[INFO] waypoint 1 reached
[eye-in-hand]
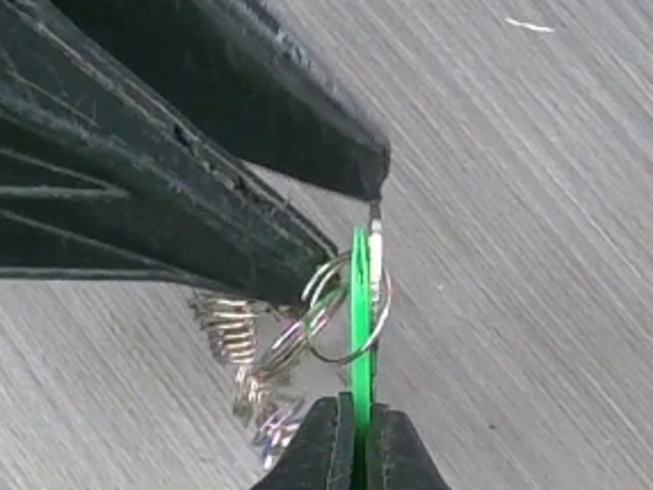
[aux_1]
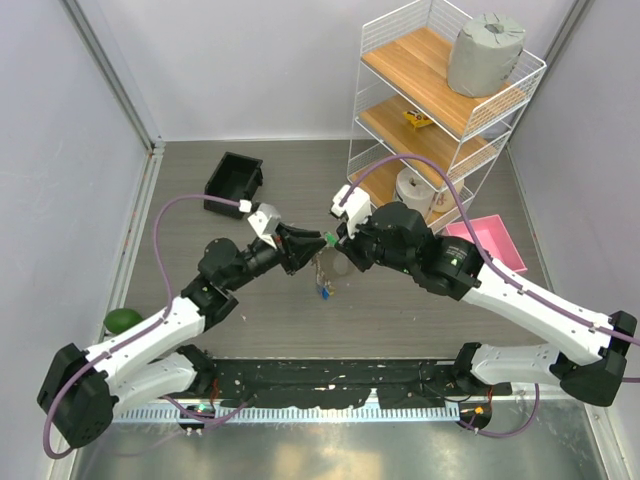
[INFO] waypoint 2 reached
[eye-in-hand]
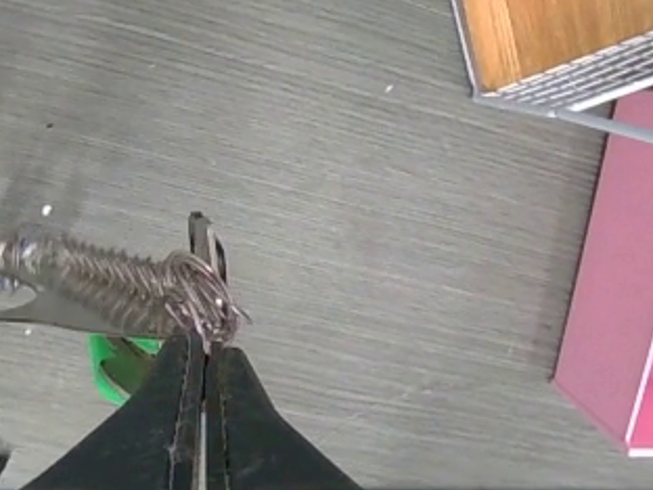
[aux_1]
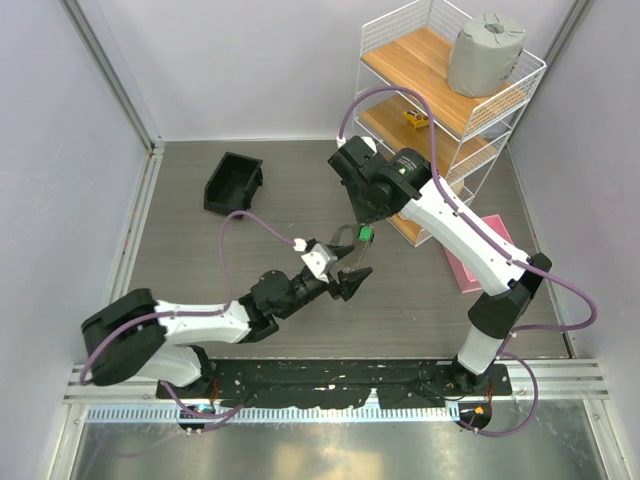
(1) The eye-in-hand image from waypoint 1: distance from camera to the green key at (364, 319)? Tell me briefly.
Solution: 0.131 metres, roughly.
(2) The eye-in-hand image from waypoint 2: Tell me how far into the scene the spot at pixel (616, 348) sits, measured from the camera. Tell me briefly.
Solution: 0.420 metres, roughly.
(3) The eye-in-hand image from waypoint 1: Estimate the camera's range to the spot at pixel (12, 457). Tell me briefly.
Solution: Its depth is about 0.401 metres.
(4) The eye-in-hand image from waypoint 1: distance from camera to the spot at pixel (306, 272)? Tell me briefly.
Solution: It's 0.152 metres away.
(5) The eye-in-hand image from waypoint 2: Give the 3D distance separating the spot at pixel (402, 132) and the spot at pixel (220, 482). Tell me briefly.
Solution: 0.339 metres or so.
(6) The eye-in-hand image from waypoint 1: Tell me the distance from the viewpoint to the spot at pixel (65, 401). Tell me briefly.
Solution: Close to 0.408 metres.
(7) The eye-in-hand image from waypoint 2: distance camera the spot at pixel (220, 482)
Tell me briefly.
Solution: The depth is 0.084 metres.
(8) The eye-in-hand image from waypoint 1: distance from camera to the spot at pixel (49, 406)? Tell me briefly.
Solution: Approximately 0.408 metres.
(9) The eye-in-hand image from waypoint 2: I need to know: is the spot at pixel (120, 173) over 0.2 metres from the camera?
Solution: yes
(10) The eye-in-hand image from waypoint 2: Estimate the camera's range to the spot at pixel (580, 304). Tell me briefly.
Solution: It's roughly 0.452 metres from the lens.
